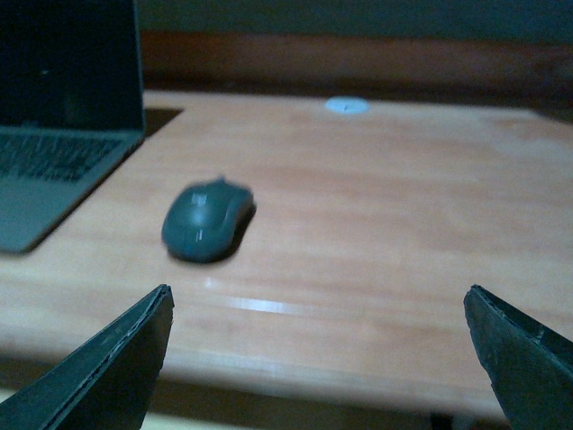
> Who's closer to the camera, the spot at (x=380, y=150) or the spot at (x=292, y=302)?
the spot at (x=292, y=302)
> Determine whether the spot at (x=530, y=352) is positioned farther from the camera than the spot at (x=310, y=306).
no
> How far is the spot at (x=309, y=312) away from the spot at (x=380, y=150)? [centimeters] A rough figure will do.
27 cm
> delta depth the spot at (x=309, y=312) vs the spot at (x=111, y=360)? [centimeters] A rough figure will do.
17 cm
